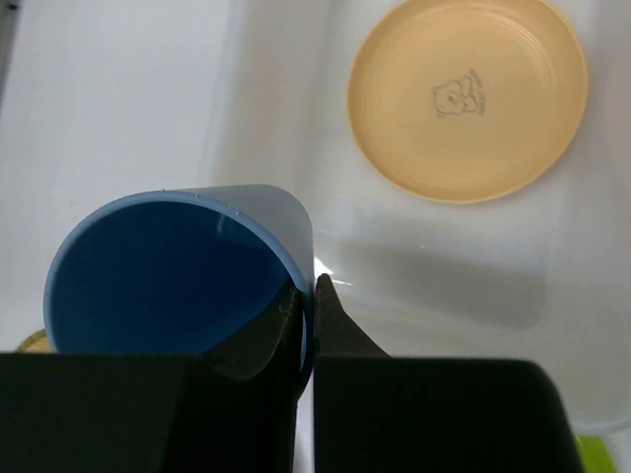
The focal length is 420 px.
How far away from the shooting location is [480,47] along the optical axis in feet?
1.212

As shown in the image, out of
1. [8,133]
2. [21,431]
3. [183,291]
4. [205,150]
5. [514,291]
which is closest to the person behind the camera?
[21,431]

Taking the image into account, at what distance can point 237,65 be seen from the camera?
1.023 feet

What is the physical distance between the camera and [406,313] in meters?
0.382

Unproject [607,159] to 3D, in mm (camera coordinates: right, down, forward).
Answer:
(247, -65, 340)

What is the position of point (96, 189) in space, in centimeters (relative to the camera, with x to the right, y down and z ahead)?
(-26.0, -5.5, 49.6)

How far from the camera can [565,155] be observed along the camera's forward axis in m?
0.350

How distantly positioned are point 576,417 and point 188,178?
40.3 centimetres

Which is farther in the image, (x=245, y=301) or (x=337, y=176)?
(x=337, y=176)

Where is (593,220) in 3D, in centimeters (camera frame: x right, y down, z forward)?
(23.4, -1.3, 34.1)

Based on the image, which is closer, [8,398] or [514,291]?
[8,398]

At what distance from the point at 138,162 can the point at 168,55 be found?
5.08 inches

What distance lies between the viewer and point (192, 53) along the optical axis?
0.469 metres

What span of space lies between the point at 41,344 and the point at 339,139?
16.22 inches

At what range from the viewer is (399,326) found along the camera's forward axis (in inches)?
15.10

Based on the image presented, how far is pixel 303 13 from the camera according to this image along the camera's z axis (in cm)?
37.3

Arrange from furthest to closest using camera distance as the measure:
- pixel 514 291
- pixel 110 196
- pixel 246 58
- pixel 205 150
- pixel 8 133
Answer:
pixel 8 133 → pixel 110 196 → pixel 205 150 → pixel 514 291 → pixel 246 58

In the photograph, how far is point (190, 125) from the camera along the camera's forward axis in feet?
1.523

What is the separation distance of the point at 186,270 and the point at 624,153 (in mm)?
359

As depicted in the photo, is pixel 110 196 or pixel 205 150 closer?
pixel 205 150

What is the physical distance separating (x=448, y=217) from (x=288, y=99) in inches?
7.17

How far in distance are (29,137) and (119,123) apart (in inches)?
5.48

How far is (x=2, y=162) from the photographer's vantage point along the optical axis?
543 millimetres
